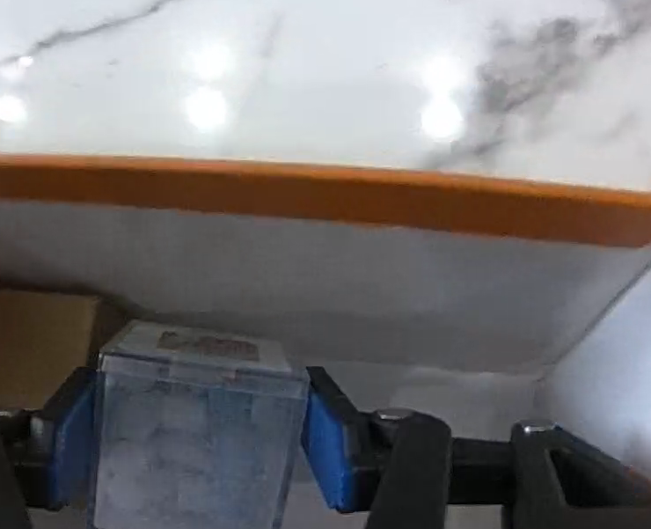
### depth of the spot at <10, 93> relative to the spot at <83, 165>, how much more
15.2cm

### Is the spot at <547, 457> located more distant from the camera compared to the spot at <125, 468>?
No

### Tell me if the spot at <349, 141> is farther away than the spot at <358, 341>.
Yes

